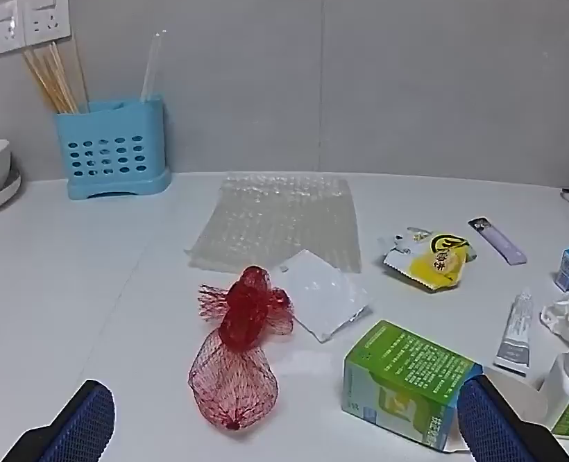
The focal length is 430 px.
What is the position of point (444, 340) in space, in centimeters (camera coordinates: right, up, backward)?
(12.9, -8.6, -31.9)

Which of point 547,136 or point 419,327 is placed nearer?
point 419,327

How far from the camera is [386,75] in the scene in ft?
1.917

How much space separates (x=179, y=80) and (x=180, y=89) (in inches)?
0.59

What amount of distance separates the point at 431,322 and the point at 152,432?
0.236m

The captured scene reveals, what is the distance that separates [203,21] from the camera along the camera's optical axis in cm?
55.2

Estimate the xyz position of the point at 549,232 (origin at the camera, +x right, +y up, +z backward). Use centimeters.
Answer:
(35.6, 0.5, -49.6)

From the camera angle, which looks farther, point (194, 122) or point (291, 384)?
point (194, 122)

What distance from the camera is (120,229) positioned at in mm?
493

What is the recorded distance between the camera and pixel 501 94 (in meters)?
0.583

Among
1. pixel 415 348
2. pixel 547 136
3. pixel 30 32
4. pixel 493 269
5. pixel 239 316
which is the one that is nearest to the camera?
pixel 415 348

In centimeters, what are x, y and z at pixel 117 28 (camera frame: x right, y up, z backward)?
(-24.5, 30.6, -55.2)

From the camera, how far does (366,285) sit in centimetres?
38.8

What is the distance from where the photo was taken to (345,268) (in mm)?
414

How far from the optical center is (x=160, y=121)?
0.582m

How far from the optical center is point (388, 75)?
0.583 m

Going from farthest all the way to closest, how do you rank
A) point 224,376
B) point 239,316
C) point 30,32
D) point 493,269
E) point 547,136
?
point 547,136 → point 30,32 → point 493,269 → point 239,316 → point 224,376

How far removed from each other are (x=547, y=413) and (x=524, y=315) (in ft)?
0.383

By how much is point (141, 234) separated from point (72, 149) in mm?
197

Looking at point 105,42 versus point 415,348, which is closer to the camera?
point 415,348

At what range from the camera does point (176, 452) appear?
0.749ft

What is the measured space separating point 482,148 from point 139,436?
0.623 metres

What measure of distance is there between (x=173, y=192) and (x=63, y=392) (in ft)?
1.217
